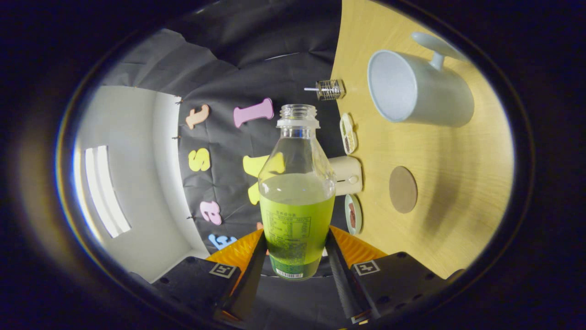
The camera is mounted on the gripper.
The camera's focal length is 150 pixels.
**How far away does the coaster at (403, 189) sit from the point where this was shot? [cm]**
roughly 24.5 cm

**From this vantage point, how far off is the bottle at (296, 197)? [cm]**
roughly 8.0 cm

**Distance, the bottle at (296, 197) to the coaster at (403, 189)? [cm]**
roughly 27.8 cm

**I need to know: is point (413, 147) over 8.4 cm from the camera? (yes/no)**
yes

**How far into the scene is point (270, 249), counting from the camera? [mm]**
roughly 99 mm

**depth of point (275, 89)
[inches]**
roughly 32.0 in

